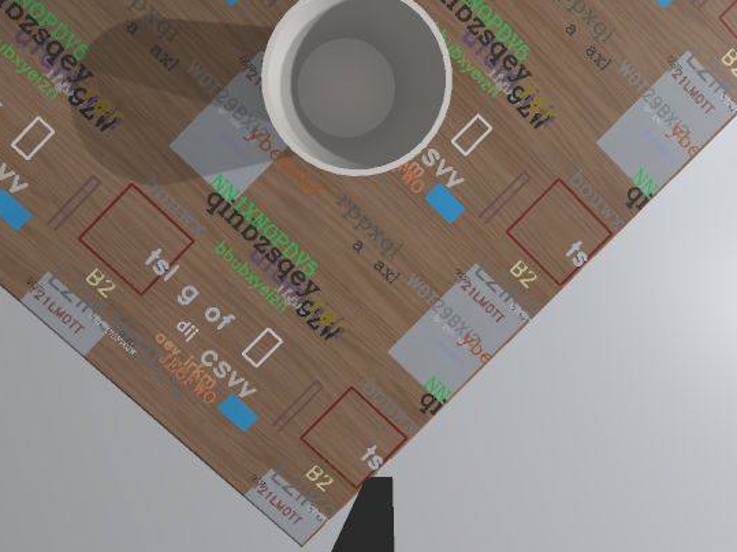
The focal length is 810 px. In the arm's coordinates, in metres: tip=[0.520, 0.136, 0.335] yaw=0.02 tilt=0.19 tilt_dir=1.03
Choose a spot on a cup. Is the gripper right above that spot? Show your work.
Cup: pixel (356, 78)
Where the gripper would land: (375, 219)
Gap right in the picture ≈ -0.010 m
Gap up in the picture ≈ 0.081 m
Picture right, in the arm's axes = (cos(yaw), sin(yaw)) = (cos(0.02), sin(0.02)) = (1.000, 0.020)
Picture up, in the arm's axes = (-sin(yaw), cos(yaw)) = (-0.020, 1.000)
Move = gap right * picture right + gap up * picture up = -0.010 * (1.000, 0.020) + 0.081 * (-0.020, 1.000) = (-0.012, 0.081) m
Goal = tip + move = (0.520, 0.136) + (-0.012, 0.081) = (0.508, 0.217) m
Distance to move = sqrt((-0.012)^2 + 0.081^2) = 0.082 m
Lined up (within 0.02 m)? 0.082 >= 0.02, so no
